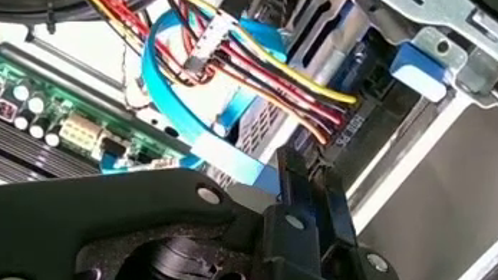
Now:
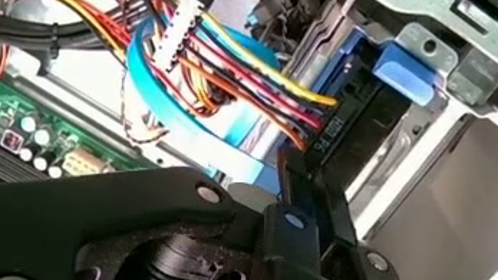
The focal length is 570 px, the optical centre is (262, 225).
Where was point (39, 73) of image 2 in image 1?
[27, 39]
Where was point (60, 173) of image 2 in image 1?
[58, 140]
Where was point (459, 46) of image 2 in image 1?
[469, 46]
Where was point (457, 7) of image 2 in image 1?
[472, 18]
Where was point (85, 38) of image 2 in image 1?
[81, 10]
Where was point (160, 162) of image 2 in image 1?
[154, 123]
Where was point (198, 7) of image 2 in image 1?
[231, 23]
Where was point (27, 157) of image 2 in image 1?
[23, 125]
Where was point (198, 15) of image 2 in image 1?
[230, 28]
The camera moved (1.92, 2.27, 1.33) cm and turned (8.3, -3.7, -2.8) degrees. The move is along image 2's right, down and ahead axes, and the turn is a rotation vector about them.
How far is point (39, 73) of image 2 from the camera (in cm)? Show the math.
In image 1: (27, 39)
Lens distortion: small
Without the rotation = (27, 39) rotated by (-8.3, 3.7, 2.8) degrees = (83, 120)
Parallax in y = 120 - 73 = 47 px
Pixels from centre = 120 - 225 = -105 px
Depth = (focal length * move down - pixels from centre * move ahead) / parallax = (570 * 2.27 - (-105) * 1.33) / 47 = (1293.9 - (-139.65)) / 47 = 1433.55 / 47 = 30.5 cm
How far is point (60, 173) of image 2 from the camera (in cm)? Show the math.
In image 1: (58, 140)
Lens distortion: small
Without the rotation = (58, 140) rotated by (-8.3, 3.7, 2.8) degrees = (103, 215)
Parallax in x = 103 - 60 = 43 px
Pixels from centre = 103 - 262 = -159 px
Depth = (focal length * move right - pixels from centre * move ahead) / parallax = (570 * 1.92 - (-159) * 1.33) / 43 = (1094.4 - (-211.47)) / 43 = 1305.87 / 43 = 30.4 cm
